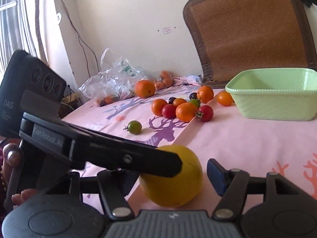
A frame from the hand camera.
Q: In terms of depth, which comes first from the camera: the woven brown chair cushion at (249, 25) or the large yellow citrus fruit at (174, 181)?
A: the large yellow citrus fruit
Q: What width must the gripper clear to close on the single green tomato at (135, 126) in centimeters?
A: approximately 3 centimeters
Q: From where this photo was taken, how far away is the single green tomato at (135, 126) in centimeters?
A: approximately 33 centimeters
